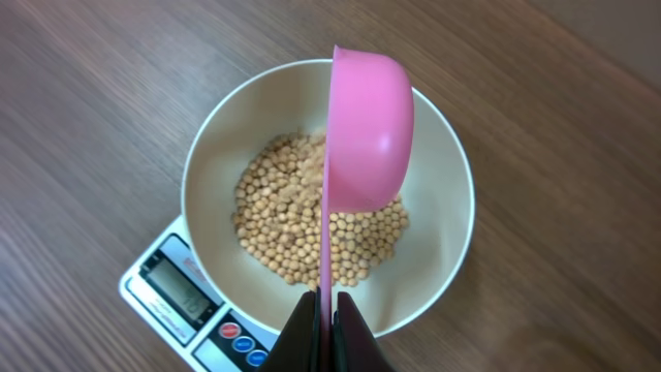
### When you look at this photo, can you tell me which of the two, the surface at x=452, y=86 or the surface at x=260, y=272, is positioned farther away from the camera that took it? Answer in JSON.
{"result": "surface at x=452, y=86"}

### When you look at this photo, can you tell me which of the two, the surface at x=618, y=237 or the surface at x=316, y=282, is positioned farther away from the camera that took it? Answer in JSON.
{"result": "surface at x=618, y=237"}

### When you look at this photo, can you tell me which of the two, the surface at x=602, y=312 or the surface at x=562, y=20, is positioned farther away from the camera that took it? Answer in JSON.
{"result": "surface at x=562, y=20"}

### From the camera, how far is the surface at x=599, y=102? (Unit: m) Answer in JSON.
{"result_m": 0.34}

